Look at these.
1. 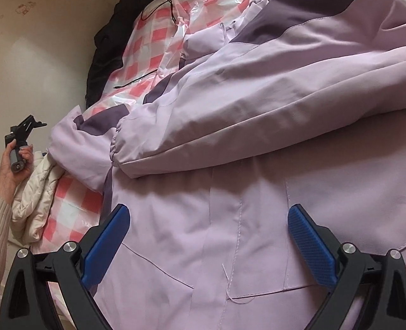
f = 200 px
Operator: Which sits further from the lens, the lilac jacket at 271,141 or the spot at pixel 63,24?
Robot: the spot at pixel 63,24
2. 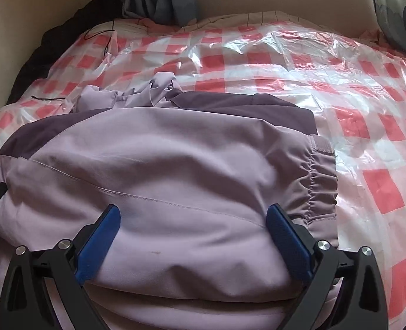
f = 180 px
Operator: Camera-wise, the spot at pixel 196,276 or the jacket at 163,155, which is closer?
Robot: the spot at pixel 196,276
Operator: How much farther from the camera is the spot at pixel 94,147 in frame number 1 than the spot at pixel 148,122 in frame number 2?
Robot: 0.24 m
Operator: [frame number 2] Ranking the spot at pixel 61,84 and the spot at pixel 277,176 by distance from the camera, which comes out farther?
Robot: the spot at pixel 61,84
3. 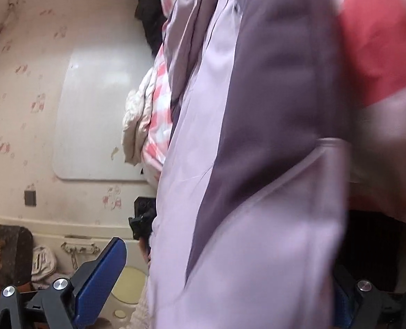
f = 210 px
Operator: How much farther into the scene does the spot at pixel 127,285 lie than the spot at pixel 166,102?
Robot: 0.31 m
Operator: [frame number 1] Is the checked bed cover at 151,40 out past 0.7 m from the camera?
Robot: no
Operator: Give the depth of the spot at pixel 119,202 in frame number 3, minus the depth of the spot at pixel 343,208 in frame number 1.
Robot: 0.92 m
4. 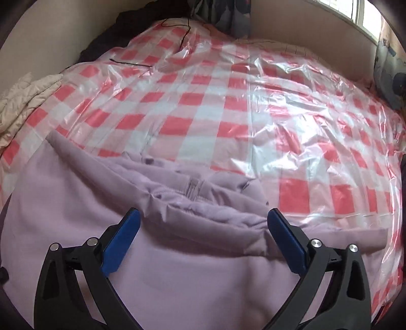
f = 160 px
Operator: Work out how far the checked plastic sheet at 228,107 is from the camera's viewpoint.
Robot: 0.33 m
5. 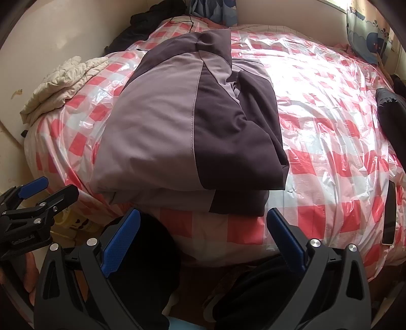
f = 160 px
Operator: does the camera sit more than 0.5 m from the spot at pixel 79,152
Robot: no
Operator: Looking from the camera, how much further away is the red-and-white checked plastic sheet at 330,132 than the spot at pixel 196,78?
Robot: 0.10 m
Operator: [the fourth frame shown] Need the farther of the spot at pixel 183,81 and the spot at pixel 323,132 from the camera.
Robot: the spot at pixel 183,81
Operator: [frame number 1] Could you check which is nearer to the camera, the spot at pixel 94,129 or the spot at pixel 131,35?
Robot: the spot at pixel 94,129
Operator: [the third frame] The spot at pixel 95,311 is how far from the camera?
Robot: 0.07 m
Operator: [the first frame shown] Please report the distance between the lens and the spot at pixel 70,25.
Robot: 0.63 m
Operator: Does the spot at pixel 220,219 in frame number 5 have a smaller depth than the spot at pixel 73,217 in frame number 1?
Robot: yes
